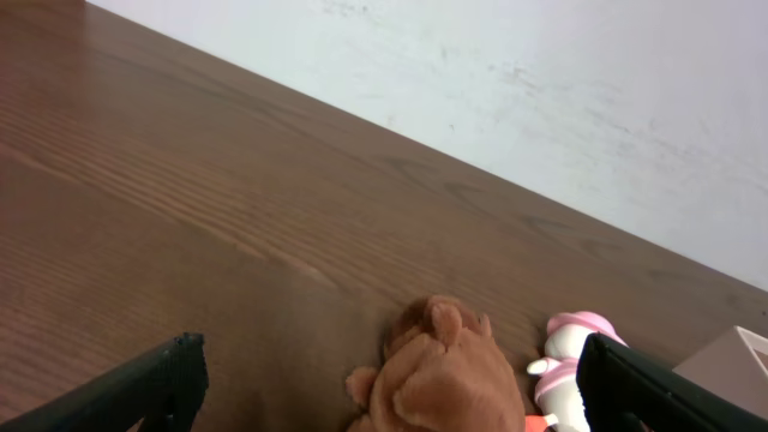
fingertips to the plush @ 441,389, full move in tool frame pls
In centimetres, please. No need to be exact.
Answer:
3 cm right / 8 cm down / 6 cm forward.
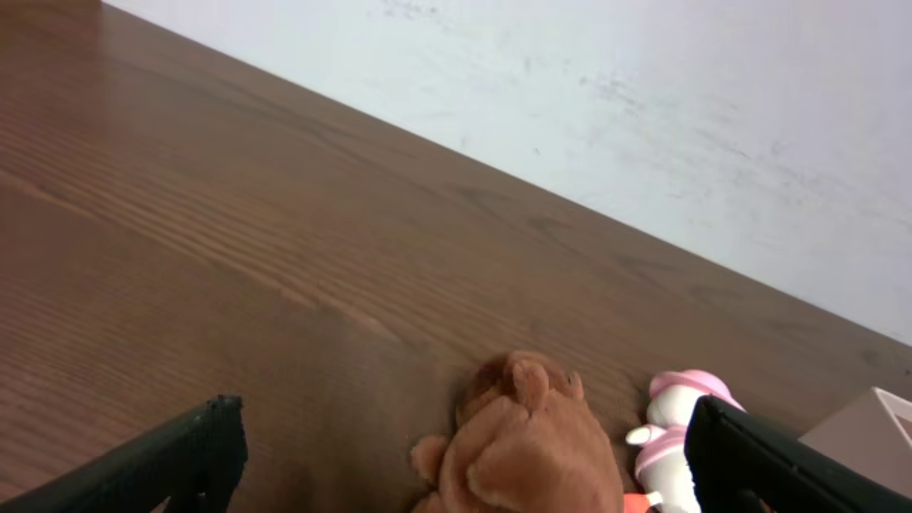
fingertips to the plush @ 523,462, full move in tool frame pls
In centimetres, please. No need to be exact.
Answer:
3 cm right / 8 cm down / 6 cm forward.
